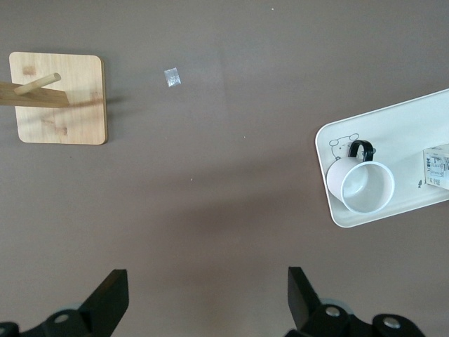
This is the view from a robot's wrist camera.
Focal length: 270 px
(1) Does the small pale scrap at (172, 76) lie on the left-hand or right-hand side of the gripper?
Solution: Left.
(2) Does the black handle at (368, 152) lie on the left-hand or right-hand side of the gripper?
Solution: Right.
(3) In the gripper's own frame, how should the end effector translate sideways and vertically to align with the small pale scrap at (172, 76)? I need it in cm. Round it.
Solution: Left by 9 cm / up by 21 cm.
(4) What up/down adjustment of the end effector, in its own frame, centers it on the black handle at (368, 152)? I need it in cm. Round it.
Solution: Up by 7 cm.
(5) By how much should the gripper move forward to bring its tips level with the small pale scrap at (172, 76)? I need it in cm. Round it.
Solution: 35 cm.
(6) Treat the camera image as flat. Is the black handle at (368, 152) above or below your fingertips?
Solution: Above.
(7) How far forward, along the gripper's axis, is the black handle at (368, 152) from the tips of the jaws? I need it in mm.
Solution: 301 mm.
